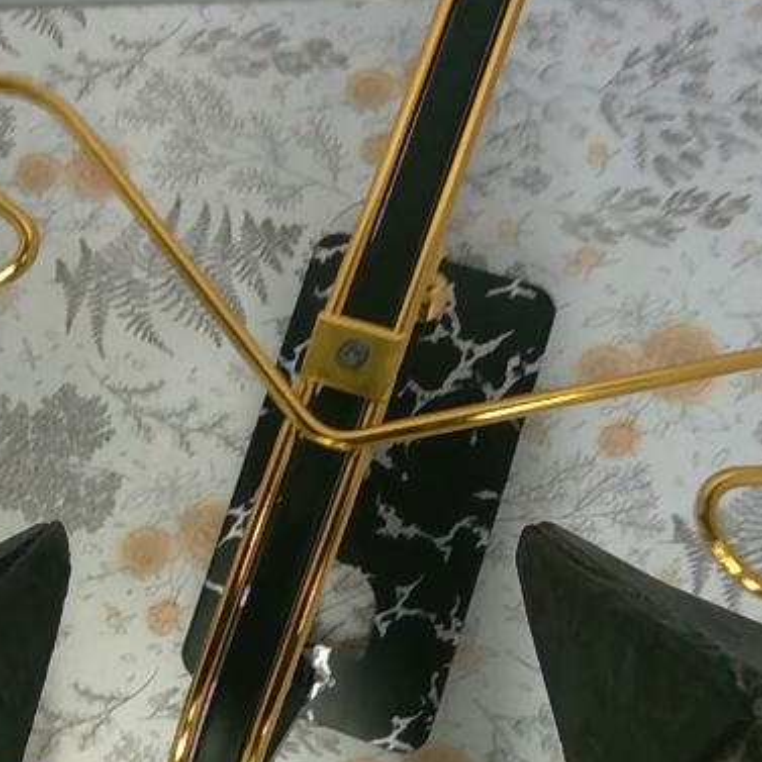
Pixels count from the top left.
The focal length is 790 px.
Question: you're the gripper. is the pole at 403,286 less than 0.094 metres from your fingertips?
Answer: yes

